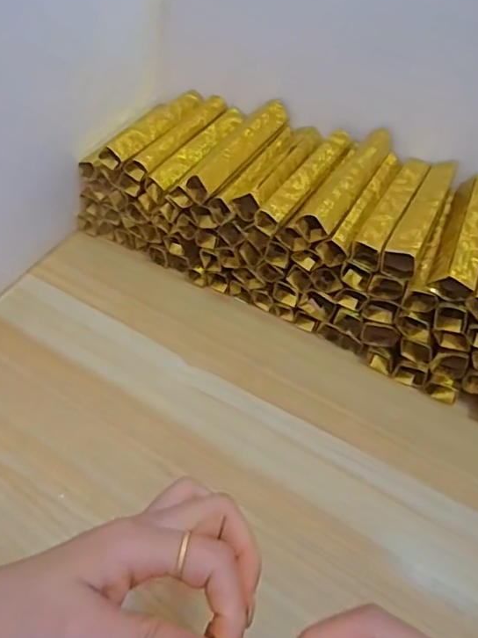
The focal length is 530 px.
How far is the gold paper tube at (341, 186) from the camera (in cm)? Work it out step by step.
Edges: (387, 132), (302, 238)
Physical size: about 10.7 cm
Size in the image = sqrt((387 - 302)^2 + (238 - 132)^2) = 136 px
Distance = focal length * physical size / size in the image = 530 * 10.7 / 136 = 41.7 cm
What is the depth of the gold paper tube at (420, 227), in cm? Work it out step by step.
Edges: (441, 163), (391, 274)
Physical size: about 9.3 cm
Size in the image = sqrt((441 - 391)^2 + (274 - 163)^2) = 122 px
Distance = focal length * physical size / size in the image = 530 * 9.3 / 122 = 40.4 cm
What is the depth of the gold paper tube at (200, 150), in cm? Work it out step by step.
Edges: (150, 195), (235, 109)
Physical size: about 11.1 cm
Size in the image = sqrt((235 - 150)^2 + (195 - 109)^2) = 121 px
Distance = focal length * physical size / size in the image = 530 * 11.1 / 121 = 48.6 cm
